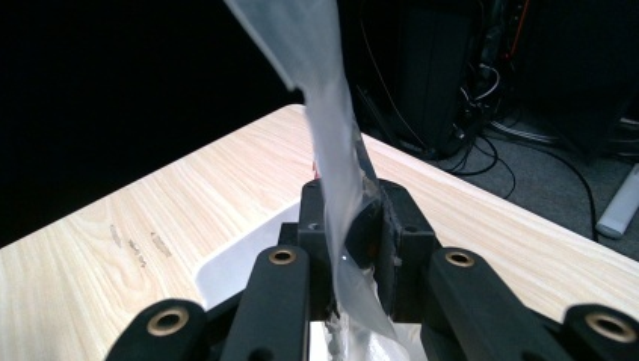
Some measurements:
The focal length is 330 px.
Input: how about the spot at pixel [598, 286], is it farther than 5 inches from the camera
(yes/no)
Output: Yes.
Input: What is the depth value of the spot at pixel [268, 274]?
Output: Close to 6.4 centimetres.
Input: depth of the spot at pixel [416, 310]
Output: I'd say 7.9 centimetres.
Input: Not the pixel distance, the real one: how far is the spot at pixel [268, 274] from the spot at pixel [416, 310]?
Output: 3.9 centimetres or so.
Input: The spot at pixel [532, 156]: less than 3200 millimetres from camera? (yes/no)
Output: Yes.
